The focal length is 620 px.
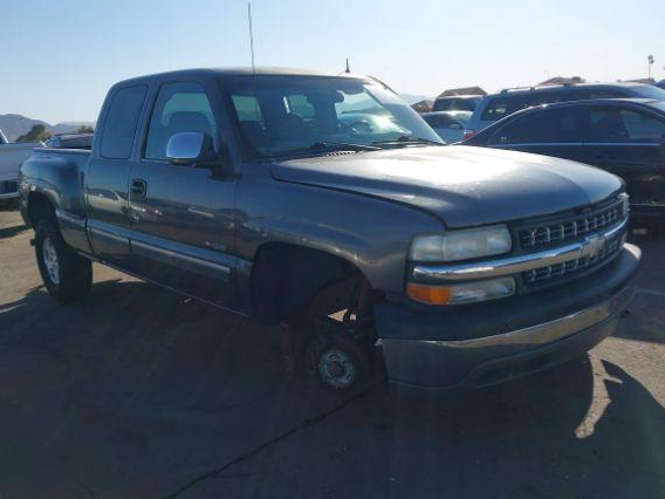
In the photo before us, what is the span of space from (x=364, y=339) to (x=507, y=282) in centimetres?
84

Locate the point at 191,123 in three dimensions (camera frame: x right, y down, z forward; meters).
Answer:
(-0.92, -0.82, 4.03)

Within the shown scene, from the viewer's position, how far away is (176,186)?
391 centimetres

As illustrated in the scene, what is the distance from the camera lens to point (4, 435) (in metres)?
3.43

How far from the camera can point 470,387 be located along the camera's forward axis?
9.00ft

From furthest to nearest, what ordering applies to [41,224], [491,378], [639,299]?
1. [41,224]
2. [639,299]
3. [491,378]

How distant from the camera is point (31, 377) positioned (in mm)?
4170

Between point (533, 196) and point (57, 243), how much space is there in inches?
176

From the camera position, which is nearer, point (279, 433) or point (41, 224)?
point (279, 433)

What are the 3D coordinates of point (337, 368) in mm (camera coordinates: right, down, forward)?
(28, 634, 3329)

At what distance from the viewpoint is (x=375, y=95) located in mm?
4510

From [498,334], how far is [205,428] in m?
1.70

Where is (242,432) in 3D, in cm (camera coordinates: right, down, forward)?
(-48, 98, 334)

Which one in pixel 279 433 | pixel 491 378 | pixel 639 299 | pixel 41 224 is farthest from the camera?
pixel 41 224

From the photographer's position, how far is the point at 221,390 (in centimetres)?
386

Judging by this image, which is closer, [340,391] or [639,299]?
[340,391]

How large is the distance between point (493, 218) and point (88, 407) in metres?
2.61

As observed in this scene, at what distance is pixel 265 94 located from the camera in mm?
3836

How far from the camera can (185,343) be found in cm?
466

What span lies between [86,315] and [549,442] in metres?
4.10

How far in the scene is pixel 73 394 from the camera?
389 centimetres

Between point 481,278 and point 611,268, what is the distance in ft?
3.48

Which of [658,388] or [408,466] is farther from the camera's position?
[658,388]
